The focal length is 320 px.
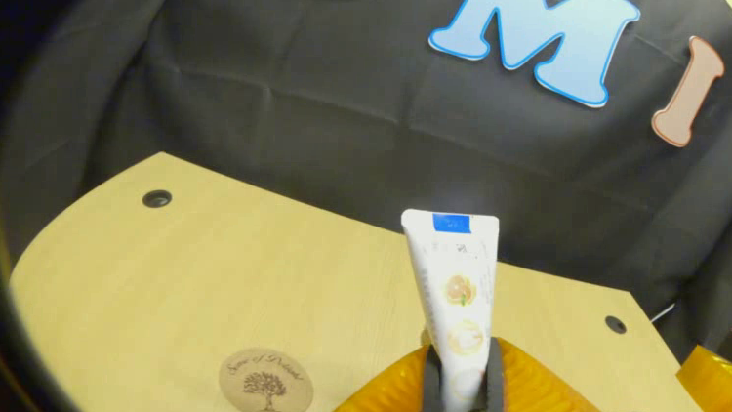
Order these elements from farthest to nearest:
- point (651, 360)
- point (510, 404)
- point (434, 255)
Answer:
point (651, 360), point (434, 255), point (510, 404)

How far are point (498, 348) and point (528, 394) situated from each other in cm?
3.7

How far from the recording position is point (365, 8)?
1.817ft

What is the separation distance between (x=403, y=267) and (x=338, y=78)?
1.529 feet

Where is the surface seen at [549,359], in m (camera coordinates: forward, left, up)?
(0.361, -0.262, -0.273)

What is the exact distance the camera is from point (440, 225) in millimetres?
109

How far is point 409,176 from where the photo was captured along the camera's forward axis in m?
0.682

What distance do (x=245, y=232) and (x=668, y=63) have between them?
3.258 feet

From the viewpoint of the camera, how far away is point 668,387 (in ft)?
0.867

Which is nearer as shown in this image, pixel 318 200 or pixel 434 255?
pixel 434 255

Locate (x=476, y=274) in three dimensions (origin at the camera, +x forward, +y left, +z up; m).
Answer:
(0.104, -0.039, -0.028)

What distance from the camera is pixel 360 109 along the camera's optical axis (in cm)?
65.1

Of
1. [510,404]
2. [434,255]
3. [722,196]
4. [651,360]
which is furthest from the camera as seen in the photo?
[722,196]

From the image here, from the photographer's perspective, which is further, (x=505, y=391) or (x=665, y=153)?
(x=665, y=153)

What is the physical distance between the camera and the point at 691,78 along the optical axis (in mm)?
365

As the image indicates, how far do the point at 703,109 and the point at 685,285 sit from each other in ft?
2.073

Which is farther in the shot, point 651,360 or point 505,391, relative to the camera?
point 651,360

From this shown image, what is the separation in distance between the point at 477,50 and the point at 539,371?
2.124 feet

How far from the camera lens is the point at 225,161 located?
2.590ft

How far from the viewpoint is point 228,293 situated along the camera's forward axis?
0.394 metres

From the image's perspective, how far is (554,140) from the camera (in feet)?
1.838

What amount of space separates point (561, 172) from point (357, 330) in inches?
21.90

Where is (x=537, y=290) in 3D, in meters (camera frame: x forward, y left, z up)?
(0.531, -0.332, -0.195)
